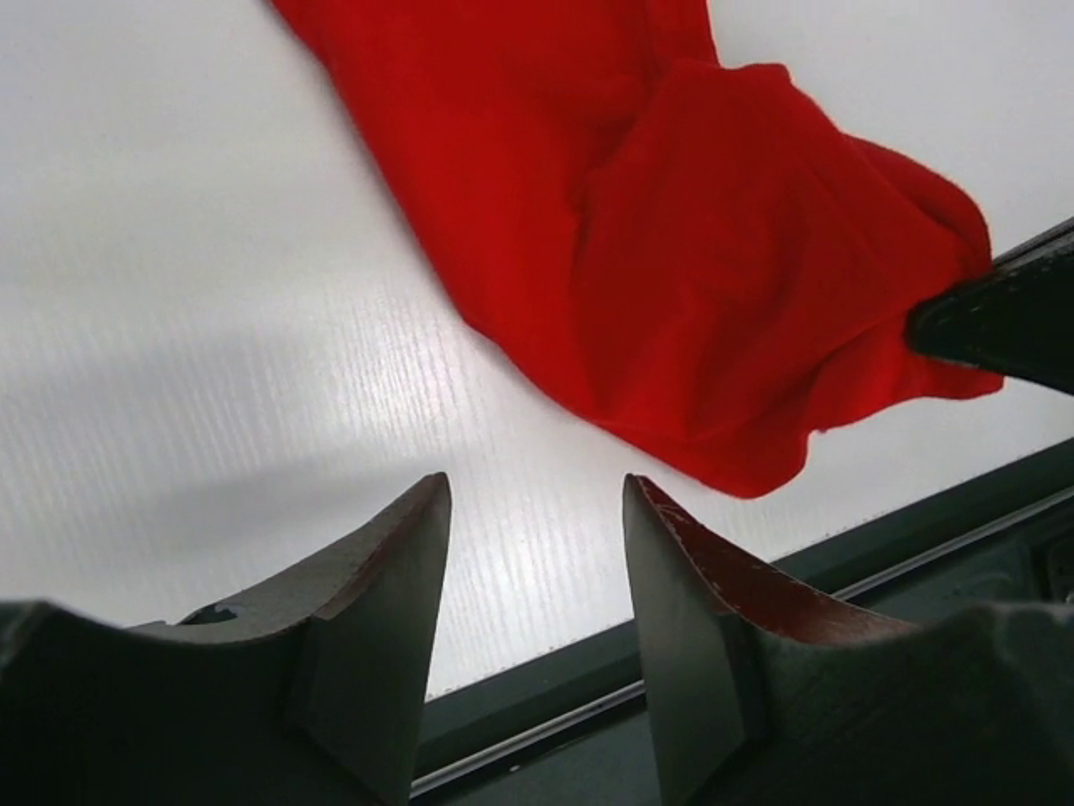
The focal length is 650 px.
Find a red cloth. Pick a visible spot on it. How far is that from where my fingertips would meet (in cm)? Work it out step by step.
Where the fingertips would meet: at (516, 495), depth ≈ 14.9 cm
Red cloth: at (695, 261), depth ≈ 21.8 cm
Ahead = object depth - fingertip depth = 21.8 - 14.9 = 6.9 cm
Right of the fingertips ≈ 6.0 cm
Down from the fingertips ≈ -7.1 cm
Distance = √(ahead² + right² + down²) = √(6.9² + 6.0² + (-7.1)²) = 11.6 cm
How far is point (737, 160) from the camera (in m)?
0.20
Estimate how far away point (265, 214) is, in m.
0.22
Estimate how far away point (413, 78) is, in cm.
21.9
